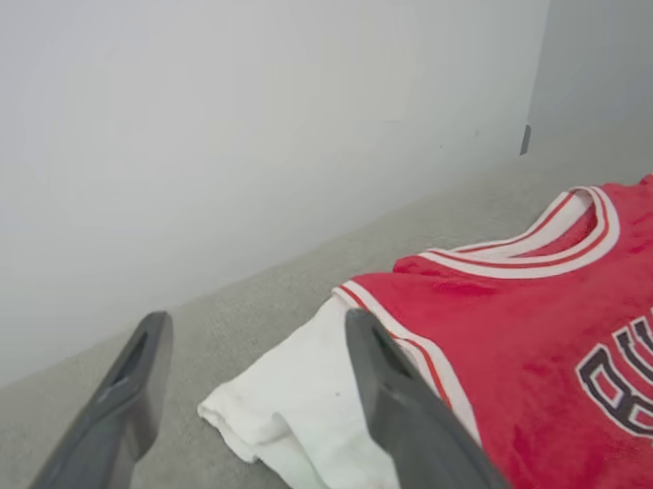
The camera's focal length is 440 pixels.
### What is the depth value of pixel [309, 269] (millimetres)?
361

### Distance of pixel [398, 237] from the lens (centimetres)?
38.2

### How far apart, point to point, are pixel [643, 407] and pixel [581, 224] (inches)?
6.3

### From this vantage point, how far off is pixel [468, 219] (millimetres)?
391

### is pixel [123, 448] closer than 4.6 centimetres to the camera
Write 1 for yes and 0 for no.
0

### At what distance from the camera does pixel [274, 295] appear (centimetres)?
34.1

